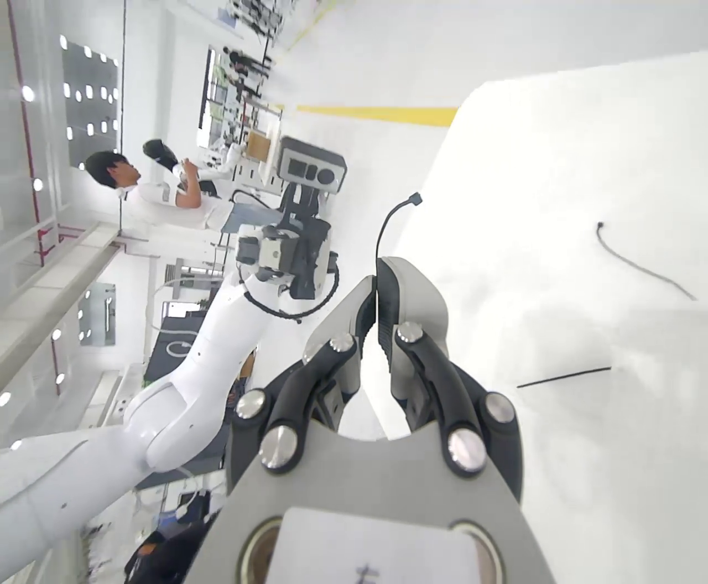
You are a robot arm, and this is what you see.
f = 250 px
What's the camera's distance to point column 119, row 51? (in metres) 4.697 metres
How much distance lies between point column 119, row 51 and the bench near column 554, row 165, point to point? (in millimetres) 7930 millimetres
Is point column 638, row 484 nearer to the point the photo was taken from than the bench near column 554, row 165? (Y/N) Y
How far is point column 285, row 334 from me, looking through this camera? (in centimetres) 308.7 centimetres
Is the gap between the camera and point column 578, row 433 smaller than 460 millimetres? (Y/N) Y
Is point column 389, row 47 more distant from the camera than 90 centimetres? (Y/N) Y
